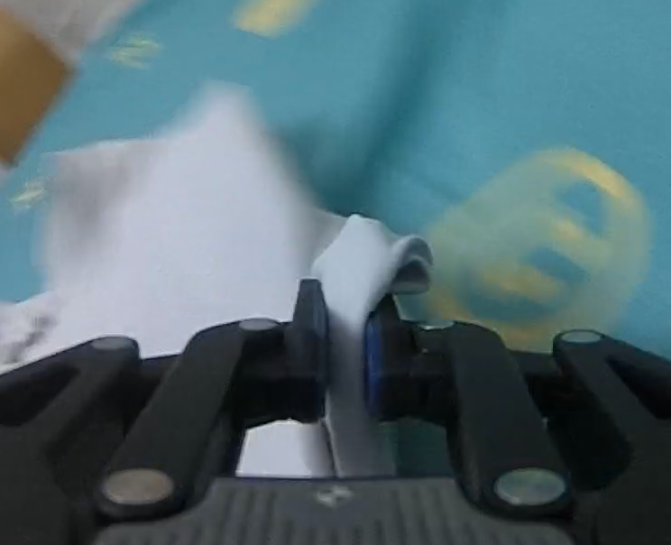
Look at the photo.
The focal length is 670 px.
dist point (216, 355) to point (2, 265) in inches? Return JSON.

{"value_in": 23.4}

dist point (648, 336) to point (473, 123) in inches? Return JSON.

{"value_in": 4.9}

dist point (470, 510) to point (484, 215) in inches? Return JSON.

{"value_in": 7.1}

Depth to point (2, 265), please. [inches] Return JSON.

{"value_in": 23.6}

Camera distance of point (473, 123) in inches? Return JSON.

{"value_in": 10.1}

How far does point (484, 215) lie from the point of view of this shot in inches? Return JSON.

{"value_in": 9.1}

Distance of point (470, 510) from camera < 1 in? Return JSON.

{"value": false}

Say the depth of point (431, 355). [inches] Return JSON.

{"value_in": 3.8}

